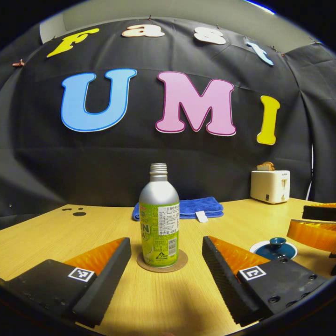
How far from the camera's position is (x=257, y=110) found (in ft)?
1.61

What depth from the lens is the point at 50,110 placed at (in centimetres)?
36.0

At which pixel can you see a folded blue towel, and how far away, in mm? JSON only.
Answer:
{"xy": [193, 208], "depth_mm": 414}

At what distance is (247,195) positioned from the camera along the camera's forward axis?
53.7 centimetres

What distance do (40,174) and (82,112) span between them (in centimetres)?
28.4

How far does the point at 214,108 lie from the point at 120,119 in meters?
0.30

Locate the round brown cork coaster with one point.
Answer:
(165, 269)

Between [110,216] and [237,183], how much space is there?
0.45 meters

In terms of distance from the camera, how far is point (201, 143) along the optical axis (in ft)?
1.53

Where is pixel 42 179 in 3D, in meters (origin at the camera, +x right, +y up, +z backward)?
(-0.432, -0.042, -0.383)

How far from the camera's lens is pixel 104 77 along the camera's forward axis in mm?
383

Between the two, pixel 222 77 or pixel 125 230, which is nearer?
pixel 125 230

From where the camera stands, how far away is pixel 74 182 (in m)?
0.41

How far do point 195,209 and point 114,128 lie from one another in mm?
360

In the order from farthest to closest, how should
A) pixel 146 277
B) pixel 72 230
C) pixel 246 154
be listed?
pixel 246 154 > pixel 72 230 > pixel 146 277

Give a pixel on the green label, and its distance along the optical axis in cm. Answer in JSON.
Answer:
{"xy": [159, 214], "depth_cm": 17.5}

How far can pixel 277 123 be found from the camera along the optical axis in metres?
0.53

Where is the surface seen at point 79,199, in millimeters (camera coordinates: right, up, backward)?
(-295, -116, -427)

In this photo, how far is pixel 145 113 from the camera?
425 mm

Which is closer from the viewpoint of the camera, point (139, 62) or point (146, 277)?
point (146, 277)

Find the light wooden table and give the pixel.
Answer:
(157, 302)
